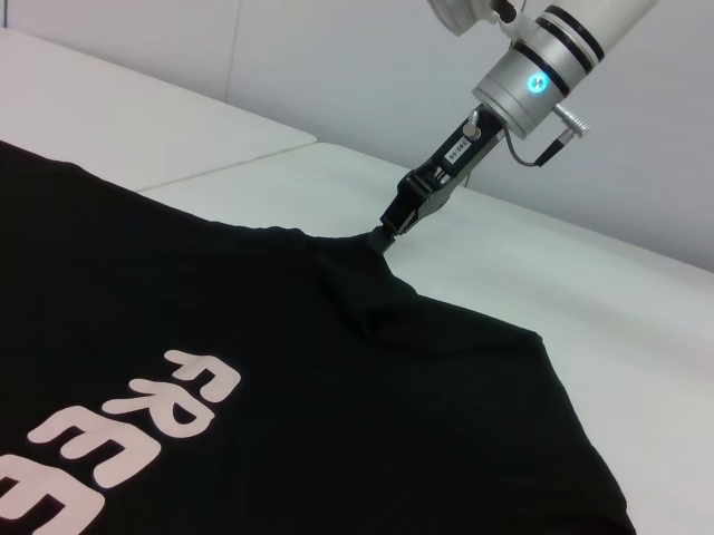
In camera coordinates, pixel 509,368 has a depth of 45 cm.
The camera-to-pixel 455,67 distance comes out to 83 cm.
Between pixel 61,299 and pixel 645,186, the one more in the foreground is pixel 61,299.
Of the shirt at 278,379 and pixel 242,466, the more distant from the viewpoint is the shirt at 278,379.
